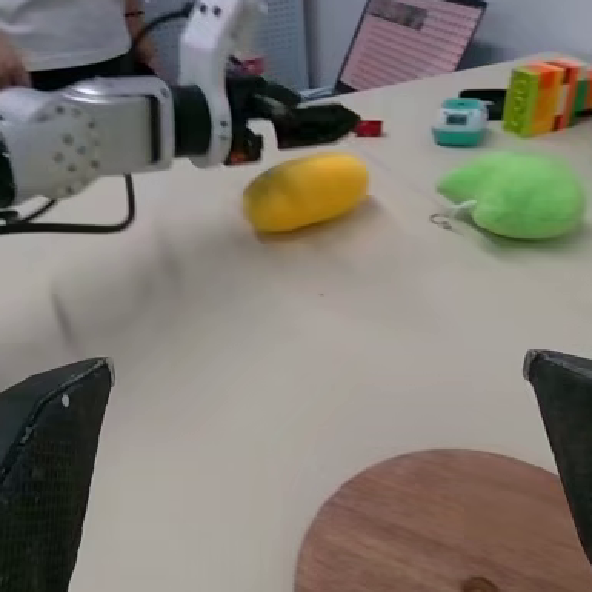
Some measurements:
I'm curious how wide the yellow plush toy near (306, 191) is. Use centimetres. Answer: approximately 5.4 centimetres
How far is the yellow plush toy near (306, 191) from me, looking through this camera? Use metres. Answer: approximately 0.478 metres
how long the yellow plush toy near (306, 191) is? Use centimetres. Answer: approximately 10.7 centimetres
